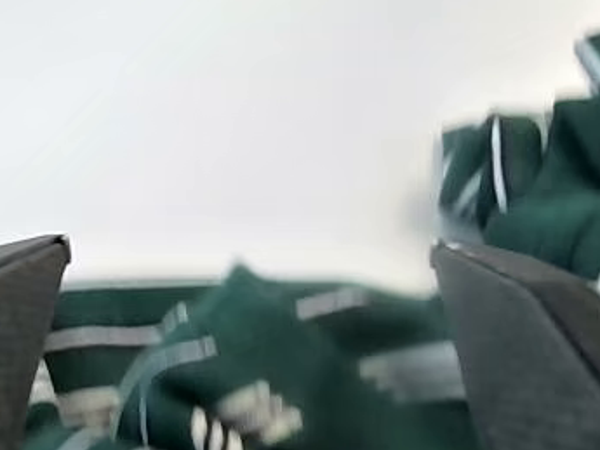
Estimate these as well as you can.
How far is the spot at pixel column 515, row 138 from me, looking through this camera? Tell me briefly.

Looking through the camera, the spot at pixel column 515, row 138 is about 15.6 centimeters away.

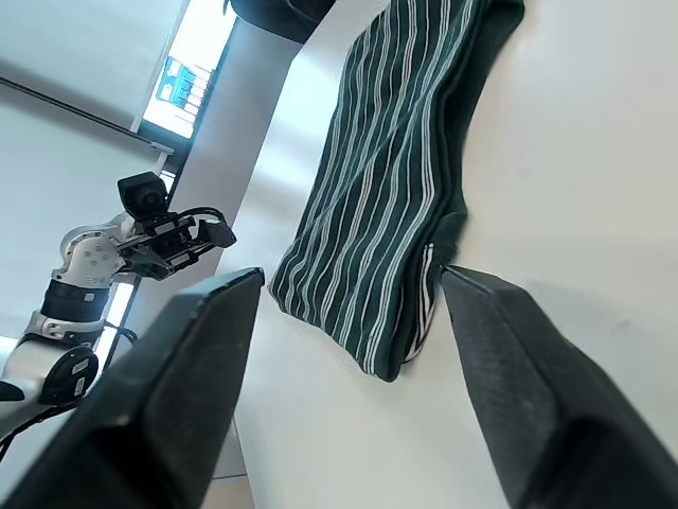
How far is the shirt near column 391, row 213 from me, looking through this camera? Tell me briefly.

Looking through the camera, the shirt near column 391, row 213 is about 19.9 centimeters away.

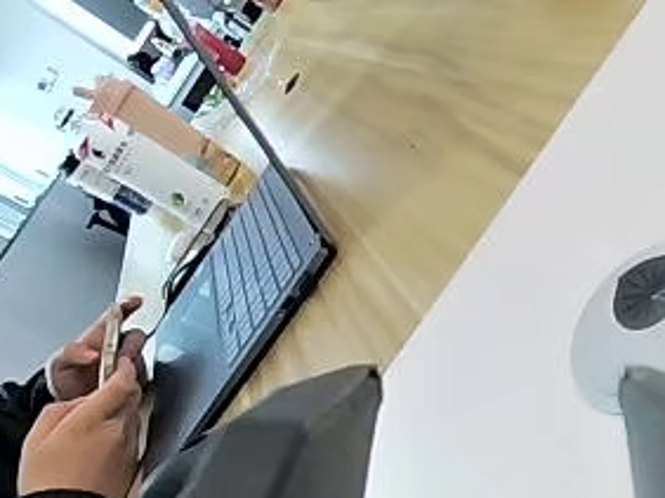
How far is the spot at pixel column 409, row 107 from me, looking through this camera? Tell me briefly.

Looking through the camera, the spot at pixel column 409, row 107 is about 49.9 centimeters away.

